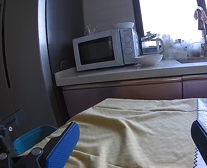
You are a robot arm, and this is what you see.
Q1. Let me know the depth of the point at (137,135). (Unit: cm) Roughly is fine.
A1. 29 cm.

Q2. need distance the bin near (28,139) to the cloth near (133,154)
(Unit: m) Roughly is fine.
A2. 0.47 m.

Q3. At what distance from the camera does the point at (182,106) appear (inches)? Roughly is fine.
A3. 14 in.

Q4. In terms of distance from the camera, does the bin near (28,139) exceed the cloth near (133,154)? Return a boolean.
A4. True

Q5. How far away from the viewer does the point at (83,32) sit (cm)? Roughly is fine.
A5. 127 cm.

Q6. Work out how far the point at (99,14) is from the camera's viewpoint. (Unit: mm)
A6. 1221 mm.

